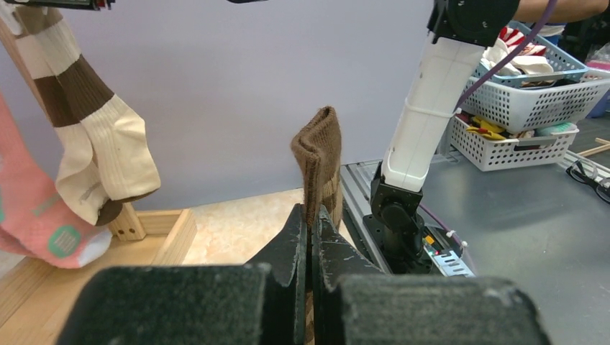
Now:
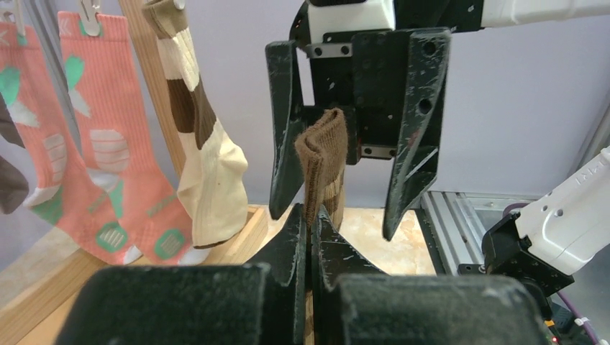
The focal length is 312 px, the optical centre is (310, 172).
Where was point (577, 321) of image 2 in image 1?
[448, 234]
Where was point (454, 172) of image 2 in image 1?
[351, 146]
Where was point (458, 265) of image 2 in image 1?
[362, 217]
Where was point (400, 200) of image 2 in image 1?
moved
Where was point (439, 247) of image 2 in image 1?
[347, 208]
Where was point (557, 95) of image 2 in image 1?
[411, 70]
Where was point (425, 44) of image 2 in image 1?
moved
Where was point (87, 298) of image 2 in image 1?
on the gripper
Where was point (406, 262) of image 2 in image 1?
hidden
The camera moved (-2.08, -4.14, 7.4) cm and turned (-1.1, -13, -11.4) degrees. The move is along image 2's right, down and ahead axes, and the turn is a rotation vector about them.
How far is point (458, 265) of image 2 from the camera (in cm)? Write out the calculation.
Same point in image 1: (362, 217)
Lens distortion: small
Corrected for the turn = (362, 217) rotated by (1.1, 13, 11.4) degrees = (428, 231)
Disparity in y = 231 - 265 = -34 px
Pixels from centre = 231 - 172 = 59 px
Depth = (focal length * move down - pixels from centre * move ahead) / disparity = (312 * (-4.14) - 59 * 7.4) / (-34) = (-1291.68 - 436.6) / (-34) = -1728.28 / (-34) = 50.8 cm
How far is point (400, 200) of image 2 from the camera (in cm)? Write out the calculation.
Same point in image 1: it moved, so can't triangulate
Depth by eye ≈ 18.1 cm
